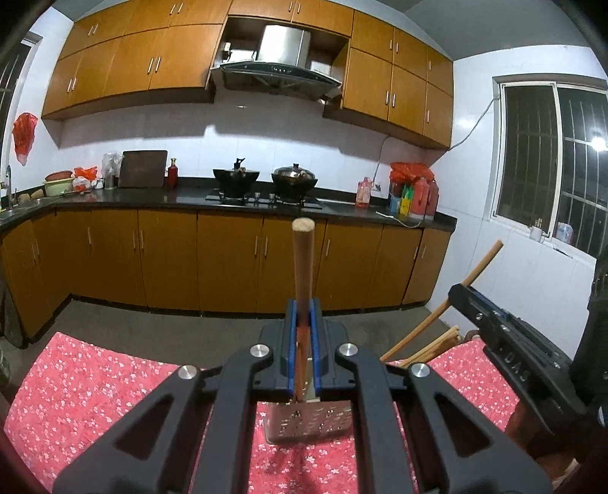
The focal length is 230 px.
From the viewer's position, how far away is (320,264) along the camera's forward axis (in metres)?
1.483

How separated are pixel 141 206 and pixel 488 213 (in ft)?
7.765

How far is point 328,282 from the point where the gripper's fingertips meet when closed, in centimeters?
143.8

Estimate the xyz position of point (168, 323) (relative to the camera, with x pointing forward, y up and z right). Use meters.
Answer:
(1.267, -0.487, -0.868)

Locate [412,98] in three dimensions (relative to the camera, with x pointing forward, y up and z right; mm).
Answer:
(1432, 1189, 869)

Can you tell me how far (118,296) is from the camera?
120.1 centimetres

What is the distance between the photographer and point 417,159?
2.025 meters

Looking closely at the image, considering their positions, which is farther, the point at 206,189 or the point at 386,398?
the point at 206,189

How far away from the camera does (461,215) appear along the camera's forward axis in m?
1.606

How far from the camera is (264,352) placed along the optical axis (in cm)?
7.6

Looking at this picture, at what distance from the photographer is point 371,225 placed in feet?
4.841

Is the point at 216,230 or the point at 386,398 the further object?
the point at 216,230

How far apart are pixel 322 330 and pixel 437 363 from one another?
55.0 centimetres

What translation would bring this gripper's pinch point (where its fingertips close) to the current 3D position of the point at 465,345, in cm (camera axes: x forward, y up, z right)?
(39.4, -25.4, 48.1)

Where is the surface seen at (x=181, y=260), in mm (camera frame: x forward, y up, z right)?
(1243, -74, -718)

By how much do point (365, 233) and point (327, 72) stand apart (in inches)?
55.25

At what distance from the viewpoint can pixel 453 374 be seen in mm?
415

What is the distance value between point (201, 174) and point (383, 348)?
180.3 cm

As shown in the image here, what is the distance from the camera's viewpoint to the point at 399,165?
1913 mm

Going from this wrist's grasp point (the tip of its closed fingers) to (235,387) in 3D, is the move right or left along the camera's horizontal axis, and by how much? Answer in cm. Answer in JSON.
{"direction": "left", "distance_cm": 2.0}

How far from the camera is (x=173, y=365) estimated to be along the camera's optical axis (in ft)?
1.157

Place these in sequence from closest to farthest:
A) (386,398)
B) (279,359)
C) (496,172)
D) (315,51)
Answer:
(386,398)
(279,359)
(496,172)
(315,51)

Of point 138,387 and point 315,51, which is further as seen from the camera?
point 315,51

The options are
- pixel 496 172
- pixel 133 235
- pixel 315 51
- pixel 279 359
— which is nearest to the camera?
pixel 279 359

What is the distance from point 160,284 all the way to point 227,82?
56.73 inches

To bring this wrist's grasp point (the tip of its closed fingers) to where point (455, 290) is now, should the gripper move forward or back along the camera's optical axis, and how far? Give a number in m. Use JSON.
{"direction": "forward", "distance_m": 0.025}

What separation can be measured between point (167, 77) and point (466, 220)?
7.951 feet
